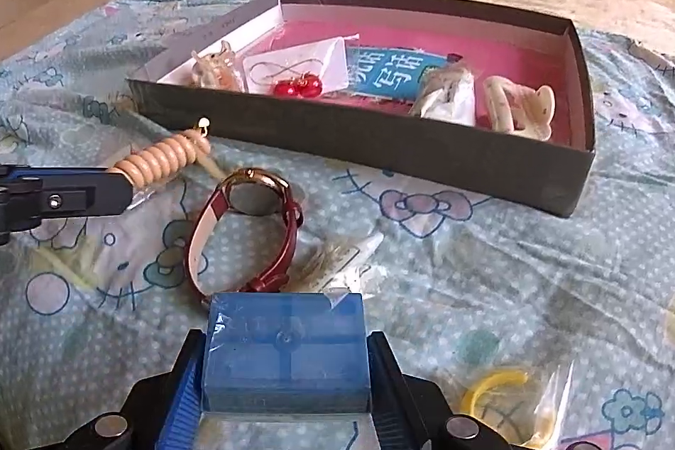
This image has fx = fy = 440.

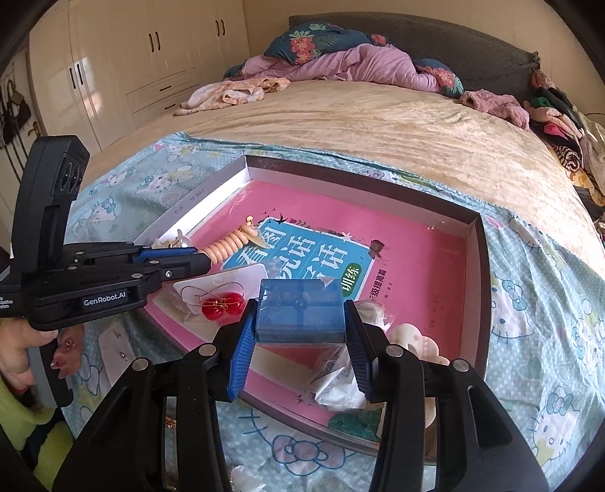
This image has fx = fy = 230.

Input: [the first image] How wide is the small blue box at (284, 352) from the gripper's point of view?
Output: 1.6 inches
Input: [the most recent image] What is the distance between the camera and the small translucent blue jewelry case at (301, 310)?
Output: 4.1 inches
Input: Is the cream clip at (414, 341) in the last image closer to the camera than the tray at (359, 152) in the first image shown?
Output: yes
